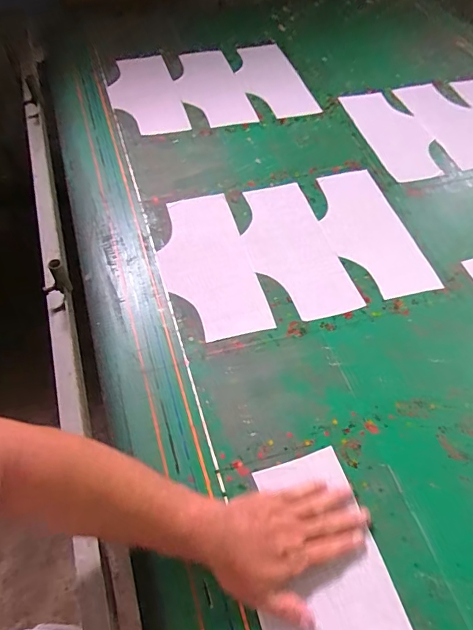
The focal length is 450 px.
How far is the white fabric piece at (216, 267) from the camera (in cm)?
74.4
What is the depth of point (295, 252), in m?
0.769
